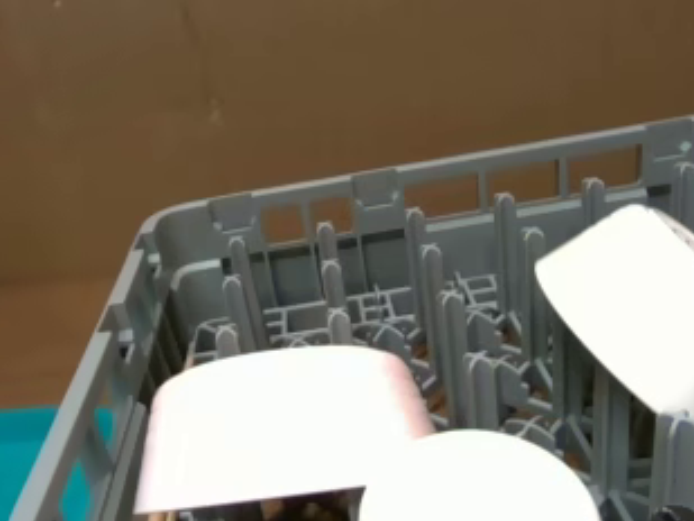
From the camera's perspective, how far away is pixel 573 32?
0.549 m

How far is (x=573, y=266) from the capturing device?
0.309m

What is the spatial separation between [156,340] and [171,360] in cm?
3.1

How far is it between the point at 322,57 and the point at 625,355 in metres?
0.368

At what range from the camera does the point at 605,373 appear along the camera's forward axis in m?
0.297

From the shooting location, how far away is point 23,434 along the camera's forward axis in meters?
0.423

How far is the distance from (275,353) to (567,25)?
39.3 cm

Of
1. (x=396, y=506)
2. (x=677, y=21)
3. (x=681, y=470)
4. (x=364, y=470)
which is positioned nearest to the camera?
(x=396, y=506)

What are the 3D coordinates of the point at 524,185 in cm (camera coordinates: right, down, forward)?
(11.8, -5.0, 50.4)

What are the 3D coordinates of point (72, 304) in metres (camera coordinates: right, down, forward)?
(-0.230, 0.037, 0.593)

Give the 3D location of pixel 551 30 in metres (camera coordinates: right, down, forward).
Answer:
(0.148, -0.168, 0.549)

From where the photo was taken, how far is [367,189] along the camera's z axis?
0.473m

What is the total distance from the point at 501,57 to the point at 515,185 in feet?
0.377

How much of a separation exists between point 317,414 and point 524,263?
0.805 ft

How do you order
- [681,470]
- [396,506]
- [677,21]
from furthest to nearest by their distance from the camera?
1. [677,21]
2. [681,470]
3. [396,506]

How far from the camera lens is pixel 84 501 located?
0.295 metres

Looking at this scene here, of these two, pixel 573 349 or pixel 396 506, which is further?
pixel 573 349

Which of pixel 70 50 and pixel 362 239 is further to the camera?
pixel 70 50

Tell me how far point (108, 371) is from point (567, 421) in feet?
0.706

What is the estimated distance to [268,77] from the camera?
568mm

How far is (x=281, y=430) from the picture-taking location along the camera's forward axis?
0.237 m

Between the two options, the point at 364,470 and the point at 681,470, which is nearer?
the point at 364,470

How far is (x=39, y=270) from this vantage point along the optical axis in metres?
0.646
